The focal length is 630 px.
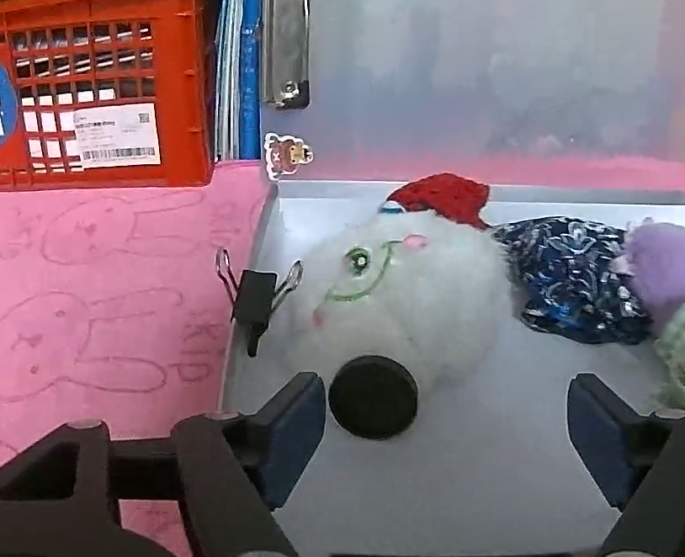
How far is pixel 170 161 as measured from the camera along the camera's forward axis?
0.41 meters

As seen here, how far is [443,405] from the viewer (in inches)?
9.98

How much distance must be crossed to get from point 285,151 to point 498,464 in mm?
242

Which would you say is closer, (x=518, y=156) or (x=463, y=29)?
(x=463, y=29)

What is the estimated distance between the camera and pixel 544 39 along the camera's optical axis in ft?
1.28

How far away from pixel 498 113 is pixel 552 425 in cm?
24.8

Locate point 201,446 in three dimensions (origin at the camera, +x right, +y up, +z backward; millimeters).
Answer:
(-22, -26, -94)

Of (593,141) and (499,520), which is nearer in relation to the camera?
(499,520)

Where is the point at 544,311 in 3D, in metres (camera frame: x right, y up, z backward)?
(0.094, -0.016, -0.284)

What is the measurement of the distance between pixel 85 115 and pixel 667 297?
36.6 cm

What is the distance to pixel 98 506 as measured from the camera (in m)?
0.07

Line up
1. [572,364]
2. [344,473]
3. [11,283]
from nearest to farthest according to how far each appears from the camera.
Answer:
[344,473]
[572,364]
[11,283]

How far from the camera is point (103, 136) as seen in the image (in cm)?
39.8

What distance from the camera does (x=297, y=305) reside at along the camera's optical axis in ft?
0.83

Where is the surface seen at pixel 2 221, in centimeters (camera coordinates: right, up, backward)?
(-22.9, 3.3, -37.4)

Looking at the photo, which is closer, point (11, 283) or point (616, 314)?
point (616, 314)

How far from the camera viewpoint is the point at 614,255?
0.957ft

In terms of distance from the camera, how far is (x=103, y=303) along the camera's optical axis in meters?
0.31

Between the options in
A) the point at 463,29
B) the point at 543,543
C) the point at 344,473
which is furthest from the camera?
the point at 463,29

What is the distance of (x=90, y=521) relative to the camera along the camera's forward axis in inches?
2.73

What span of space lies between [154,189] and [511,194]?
0.23 meters

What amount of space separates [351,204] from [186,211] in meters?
0.12

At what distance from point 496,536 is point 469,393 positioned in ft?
0.23
